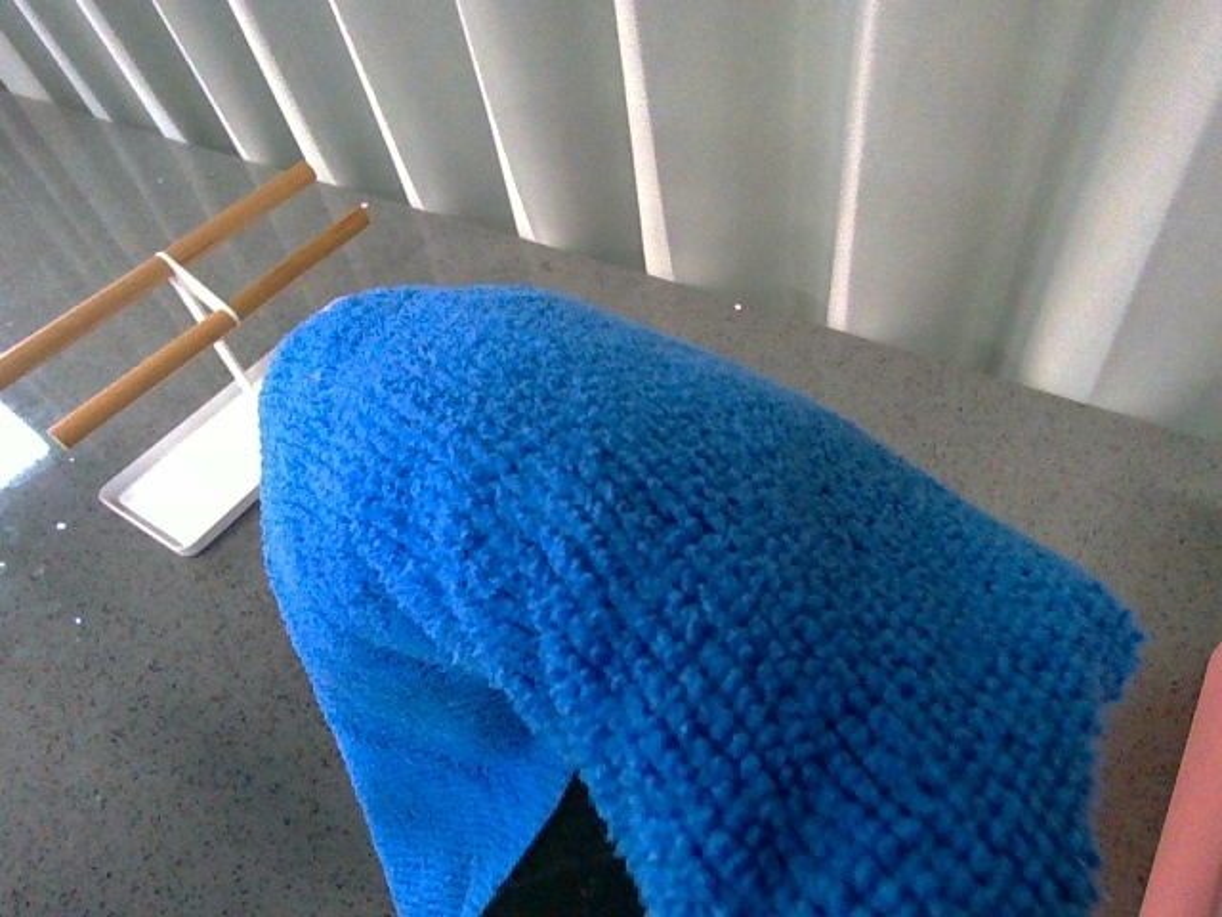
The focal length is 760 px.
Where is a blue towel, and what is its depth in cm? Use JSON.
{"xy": [569, 545], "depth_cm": 6.8}
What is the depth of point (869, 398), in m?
0.519
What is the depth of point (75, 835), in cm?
39.1
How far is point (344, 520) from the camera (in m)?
0.084
